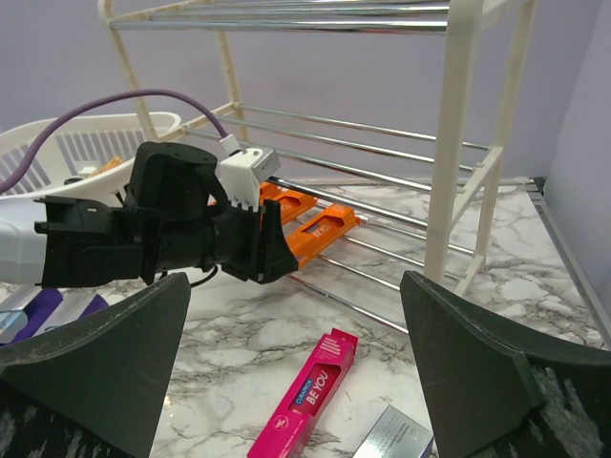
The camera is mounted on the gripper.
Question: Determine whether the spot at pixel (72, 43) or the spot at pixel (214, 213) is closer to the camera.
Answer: spot at pixel (214, 213)

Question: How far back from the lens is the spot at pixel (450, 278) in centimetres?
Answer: 53.6

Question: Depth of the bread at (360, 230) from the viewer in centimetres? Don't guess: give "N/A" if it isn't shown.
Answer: N/A

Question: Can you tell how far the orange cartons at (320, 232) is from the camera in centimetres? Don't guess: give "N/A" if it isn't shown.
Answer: 56.1

